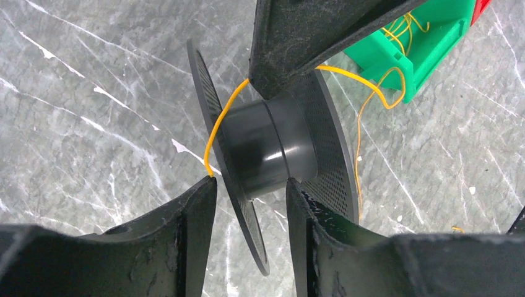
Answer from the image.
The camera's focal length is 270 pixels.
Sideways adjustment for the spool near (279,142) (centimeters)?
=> Right 1.8 cm.
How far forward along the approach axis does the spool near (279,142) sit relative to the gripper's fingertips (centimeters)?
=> Roughly 4.6 cm.
